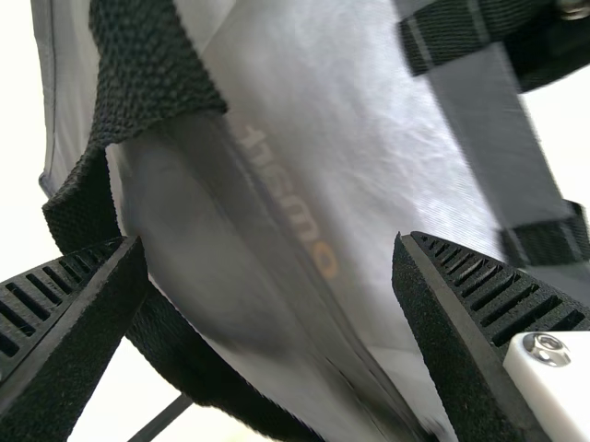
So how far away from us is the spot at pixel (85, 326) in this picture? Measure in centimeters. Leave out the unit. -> 7.9
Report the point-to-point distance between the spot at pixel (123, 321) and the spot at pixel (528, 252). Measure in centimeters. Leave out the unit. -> 18.9
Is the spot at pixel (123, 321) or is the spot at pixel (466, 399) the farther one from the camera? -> spot at pixel (123, 321)
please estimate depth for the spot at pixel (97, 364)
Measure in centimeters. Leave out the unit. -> 8.4
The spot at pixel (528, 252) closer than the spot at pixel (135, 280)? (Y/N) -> N
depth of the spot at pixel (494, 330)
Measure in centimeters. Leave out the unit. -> 7.1
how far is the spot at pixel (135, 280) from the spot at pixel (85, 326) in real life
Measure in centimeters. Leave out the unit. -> 2.9
